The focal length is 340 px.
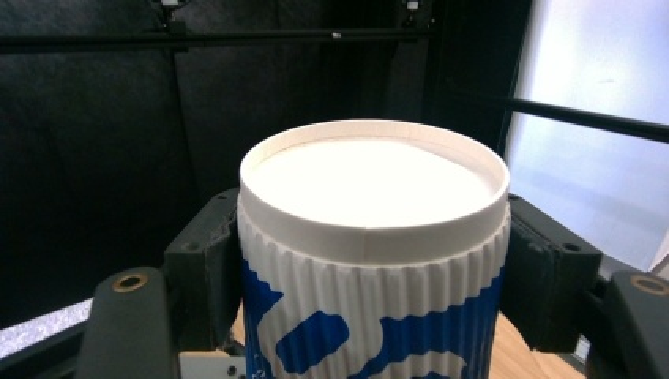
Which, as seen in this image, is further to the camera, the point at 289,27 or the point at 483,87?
the point at 483,87

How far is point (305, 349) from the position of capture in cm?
6.7

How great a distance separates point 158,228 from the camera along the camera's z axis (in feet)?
4.033

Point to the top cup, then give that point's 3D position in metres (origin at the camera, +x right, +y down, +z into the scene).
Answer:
(371, 237), at (0.006, 0.008, 0.059)

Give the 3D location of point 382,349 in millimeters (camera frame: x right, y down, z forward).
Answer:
(9, 30, 64)

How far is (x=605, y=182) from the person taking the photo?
1.427 m

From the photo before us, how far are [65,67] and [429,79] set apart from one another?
1.248m

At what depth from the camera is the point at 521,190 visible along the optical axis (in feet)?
5.672

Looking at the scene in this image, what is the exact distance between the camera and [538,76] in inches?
58.16

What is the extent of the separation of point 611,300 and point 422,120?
153.7 centimetres

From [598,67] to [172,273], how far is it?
1.709 m

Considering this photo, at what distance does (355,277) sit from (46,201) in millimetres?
1290

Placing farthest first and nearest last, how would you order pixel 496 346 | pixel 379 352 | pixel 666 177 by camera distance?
1. pixel 666 177
2. pixel 496 346
3. pixel 379 352

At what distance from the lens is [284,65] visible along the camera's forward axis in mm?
1221

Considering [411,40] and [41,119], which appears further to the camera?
[411,40]

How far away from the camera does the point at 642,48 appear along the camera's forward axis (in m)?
1.211

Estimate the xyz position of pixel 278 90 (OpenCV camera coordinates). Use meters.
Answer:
(-0.201, -0.357, 1.247)

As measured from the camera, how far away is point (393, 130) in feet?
0.350
